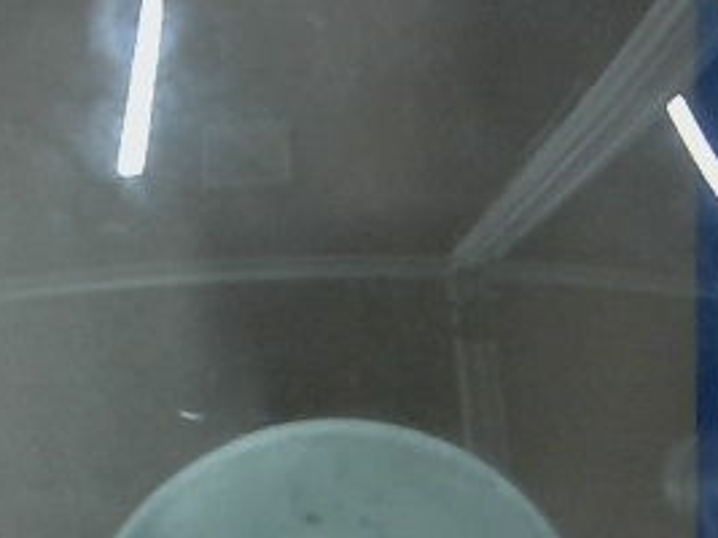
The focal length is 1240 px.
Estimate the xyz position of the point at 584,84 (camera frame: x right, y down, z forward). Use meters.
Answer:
(0.049, -0.040, 0.275)

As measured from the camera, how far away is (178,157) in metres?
0.27

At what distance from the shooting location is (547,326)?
279mm

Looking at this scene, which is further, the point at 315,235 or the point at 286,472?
the point at 315,235

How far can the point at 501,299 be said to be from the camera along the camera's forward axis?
27.8 centimetres

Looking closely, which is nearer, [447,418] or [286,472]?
[286,472]

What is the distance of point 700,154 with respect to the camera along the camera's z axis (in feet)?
0.91

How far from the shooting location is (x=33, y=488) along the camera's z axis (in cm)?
27.0

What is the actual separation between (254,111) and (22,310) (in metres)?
0.07

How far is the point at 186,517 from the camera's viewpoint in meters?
0.17

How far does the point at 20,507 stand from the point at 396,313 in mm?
94

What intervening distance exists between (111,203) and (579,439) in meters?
0.12

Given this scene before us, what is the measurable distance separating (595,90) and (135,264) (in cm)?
10.7

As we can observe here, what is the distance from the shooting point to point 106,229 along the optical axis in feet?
0.87

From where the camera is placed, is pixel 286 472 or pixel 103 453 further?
pixel 103 453

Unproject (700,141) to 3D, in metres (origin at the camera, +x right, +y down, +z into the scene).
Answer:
(0.074, -0.028, 0.278)

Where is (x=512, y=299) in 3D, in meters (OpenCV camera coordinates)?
(0.033, 0.007, 0.278)

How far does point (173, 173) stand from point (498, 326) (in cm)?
7.9

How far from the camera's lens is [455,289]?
10.88 inches

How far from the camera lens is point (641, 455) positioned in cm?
28.3

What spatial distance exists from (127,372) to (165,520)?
105 mm
